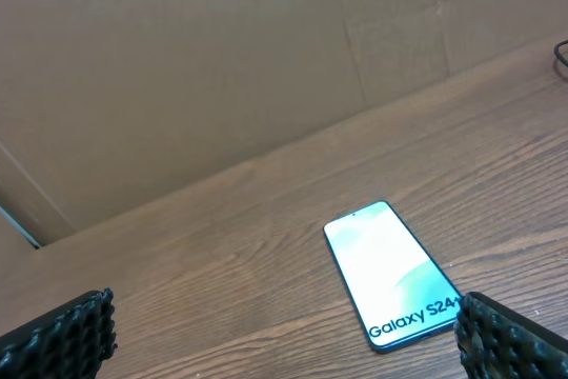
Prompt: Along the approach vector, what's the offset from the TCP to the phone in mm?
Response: 131 mm

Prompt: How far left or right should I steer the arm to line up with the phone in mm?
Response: right by 102 mm

